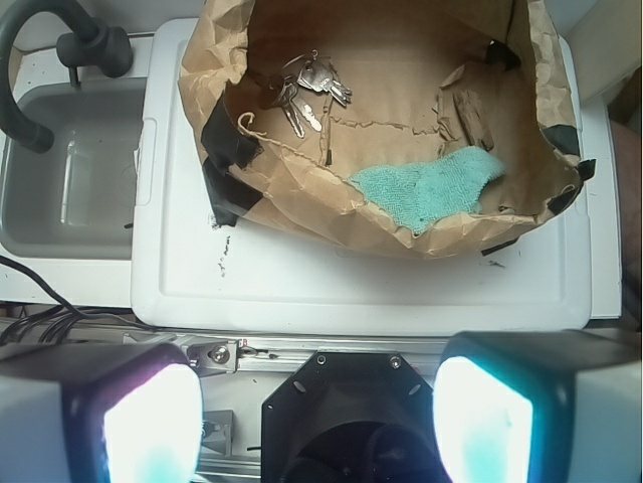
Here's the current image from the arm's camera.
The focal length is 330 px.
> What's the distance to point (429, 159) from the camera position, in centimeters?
29.1
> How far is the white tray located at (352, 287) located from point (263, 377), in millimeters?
107
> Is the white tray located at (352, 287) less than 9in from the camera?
no
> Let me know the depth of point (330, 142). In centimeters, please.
29.2
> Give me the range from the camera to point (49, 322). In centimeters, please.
29.4
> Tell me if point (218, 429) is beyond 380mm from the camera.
no
